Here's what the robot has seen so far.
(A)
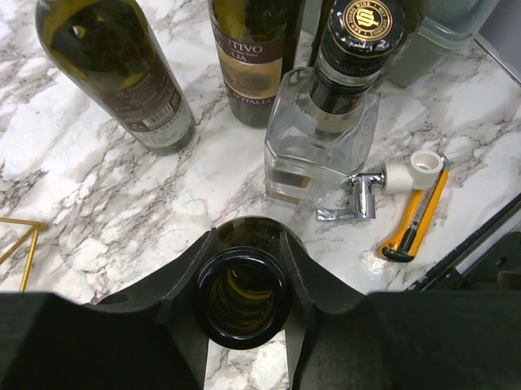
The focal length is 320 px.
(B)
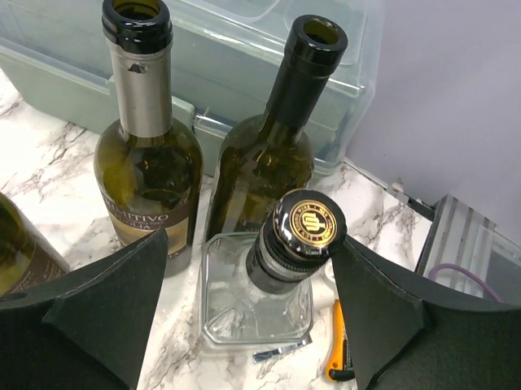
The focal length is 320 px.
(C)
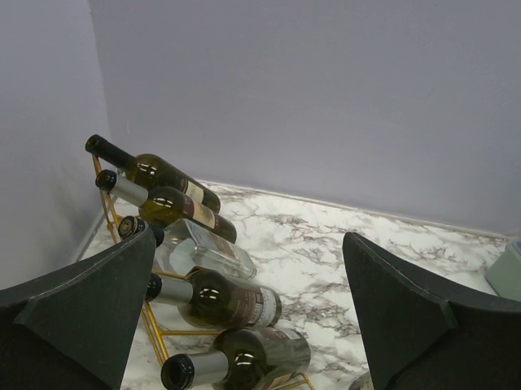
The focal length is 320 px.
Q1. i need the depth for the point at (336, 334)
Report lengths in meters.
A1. ~0.571 m.

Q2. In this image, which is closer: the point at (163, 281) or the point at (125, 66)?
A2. The point at (163, 281).

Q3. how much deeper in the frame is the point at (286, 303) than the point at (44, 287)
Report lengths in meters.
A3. ~0.513 m.

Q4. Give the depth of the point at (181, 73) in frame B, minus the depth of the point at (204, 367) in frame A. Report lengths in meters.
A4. 0.189 m.

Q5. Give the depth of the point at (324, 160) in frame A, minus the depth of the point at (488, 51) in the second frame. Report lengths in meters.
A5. -0.175 m.

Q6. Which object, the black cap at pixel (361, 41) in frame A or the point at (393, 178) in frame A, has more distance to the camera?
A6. The point at (393, 178) in frame A.

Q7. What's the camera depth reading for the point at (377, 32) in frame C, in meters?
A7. ~0.566 m.

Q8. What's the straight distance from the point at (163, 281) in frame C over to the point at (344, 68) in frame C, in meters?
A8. ~0.510 m.

